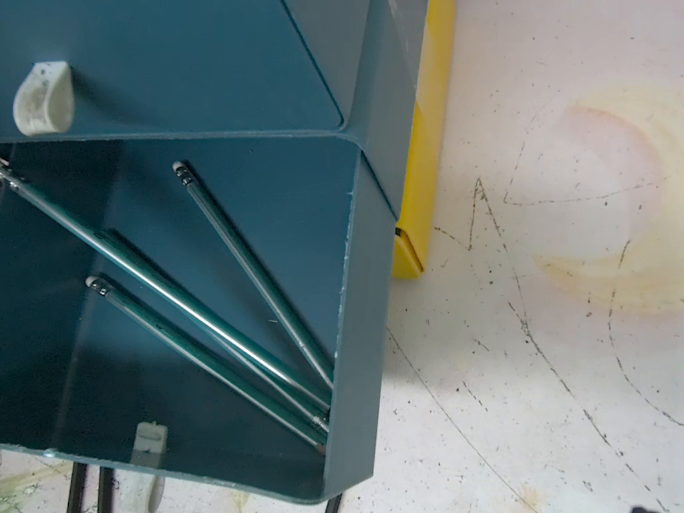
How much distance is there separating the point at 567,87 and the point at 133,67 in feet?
0.91

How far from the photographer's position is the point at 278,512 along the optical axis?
0.28 metres

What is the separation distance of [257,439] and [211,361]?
4.5cm

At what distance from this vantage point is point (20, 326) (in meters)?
0.25

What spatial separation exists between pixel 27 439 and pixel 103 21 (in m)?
0.20

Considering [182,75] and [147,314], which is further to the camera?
[147,314]

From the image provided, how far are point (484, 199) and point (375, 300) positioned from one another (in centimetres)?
15.2

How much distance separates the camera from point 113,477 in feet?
1.09

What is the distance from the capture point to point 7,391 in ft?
0.79

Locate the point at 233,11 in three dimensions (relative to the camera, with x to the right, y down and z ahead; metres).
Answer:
(-0.026, -0.058, 0.124)

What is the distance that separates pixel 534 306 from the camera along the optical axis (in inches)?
10.42

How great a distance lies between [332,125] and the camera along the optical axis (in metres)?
0.16

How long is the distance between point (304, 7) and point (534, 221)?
21.3 centimetres

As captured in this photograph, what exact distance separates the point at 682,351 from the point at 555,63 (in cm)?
20.6

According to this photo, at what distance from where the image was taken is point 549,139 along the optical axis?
0.30 meters

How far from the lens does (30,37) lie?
15.3cm

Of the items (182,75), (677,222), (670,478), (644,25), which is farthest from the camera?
(644,25)

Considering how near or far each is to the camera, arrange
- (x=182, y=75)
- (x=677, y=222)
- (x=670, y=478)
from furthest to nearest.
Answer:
(x=677, y=222) > (x=670, y=478) > (x=182, y=75)

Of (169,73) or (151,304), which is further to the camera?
(151,304)

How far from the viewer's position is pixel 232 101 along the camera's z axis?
0.522 feet

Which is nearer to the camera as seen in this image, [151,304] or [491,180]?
[151,304]

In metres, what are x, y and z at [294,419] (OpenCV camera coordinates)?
(-0.021, 0.072, 0.212)

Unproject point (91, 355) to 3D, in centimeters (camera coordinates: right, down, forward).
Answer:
(-13.5, 5.2, 27.0)
